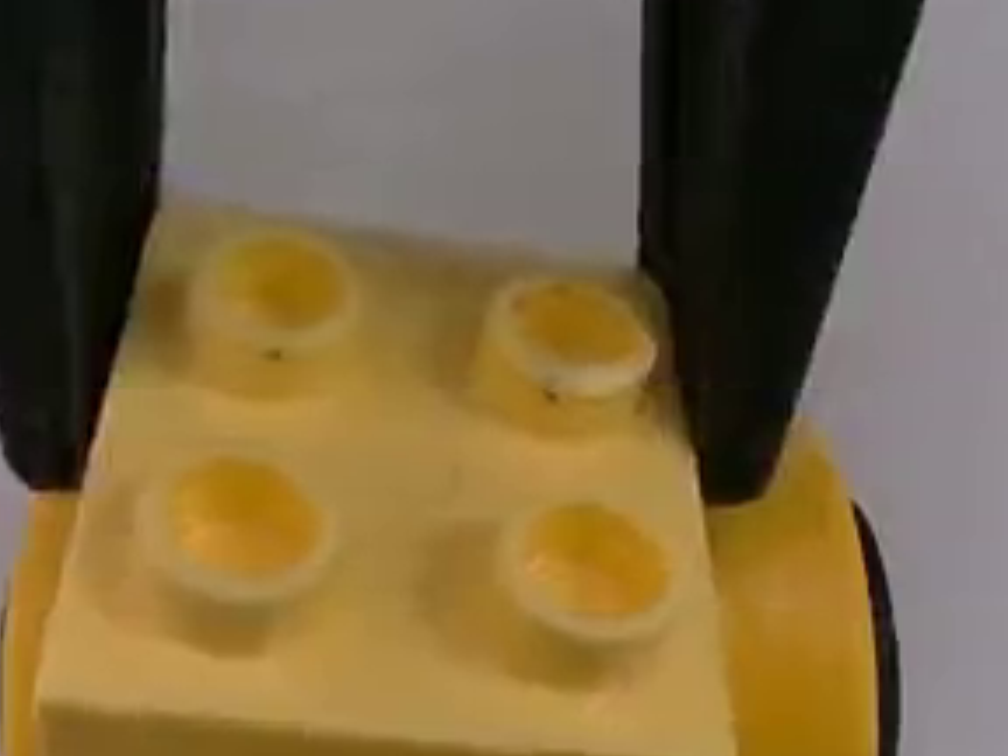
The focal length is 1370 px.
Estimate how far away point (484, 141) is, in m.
0.160
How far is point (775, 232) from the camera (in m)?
0.069
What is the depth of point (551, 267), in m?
0.082
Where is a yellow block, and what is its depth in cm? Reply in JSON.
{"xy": [386, 649], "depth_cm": 6.9}
